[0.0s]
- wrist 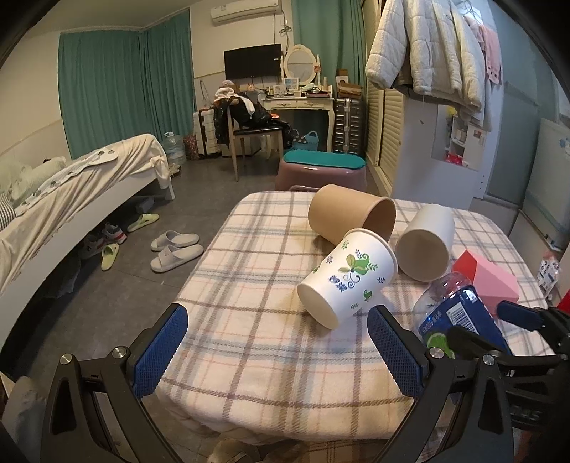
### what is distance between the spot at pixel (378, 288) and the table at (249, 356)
5.1 in

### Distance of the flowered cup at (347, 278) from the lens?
6.7 in

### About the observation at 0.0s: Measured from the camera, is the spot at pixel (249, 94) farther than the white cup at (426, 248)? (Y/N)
Y

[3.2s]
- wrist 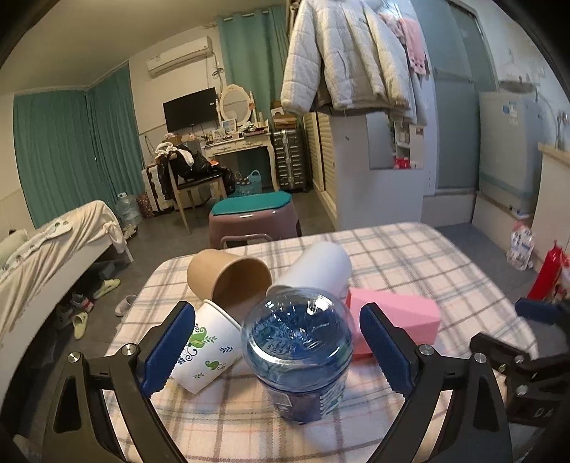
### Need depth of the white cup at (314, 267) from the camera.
9.1 in

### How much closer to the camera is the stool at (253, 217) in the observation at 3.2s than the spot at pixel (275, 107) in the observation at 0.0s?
49.7 in

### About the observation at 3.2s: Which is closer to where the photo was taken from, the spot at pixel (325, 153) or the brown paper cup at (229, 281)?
the brown paper cup at (229, 281)

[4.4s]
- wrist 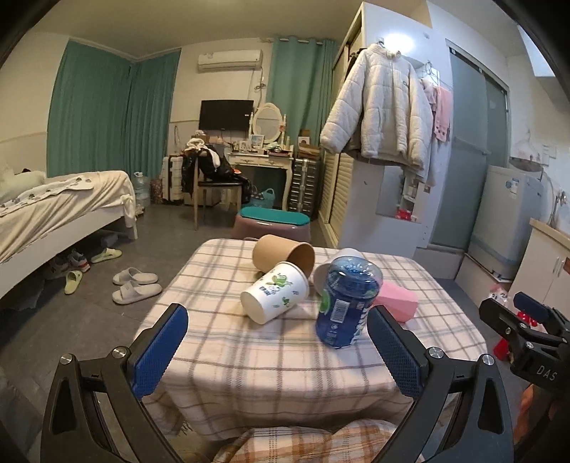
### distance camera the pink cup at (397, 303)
11.5 in

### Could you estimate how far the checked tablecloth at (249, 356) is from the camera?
9.5 in

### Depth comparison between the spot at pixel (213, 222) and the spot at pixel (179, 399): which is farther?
the spot at pixel (213, 222)

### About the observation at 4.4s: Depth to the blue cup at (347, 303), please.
9.3 in

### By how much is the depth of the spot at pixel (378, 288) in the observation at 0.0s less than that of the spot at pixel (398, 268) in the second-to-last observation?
4.6 in

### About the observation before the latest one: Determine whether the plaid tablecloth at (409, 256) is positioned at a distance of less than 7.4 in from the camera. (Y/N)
N

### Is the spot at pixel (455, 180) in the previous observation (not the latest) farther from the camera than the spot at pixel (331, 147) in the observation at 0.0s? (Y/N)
N

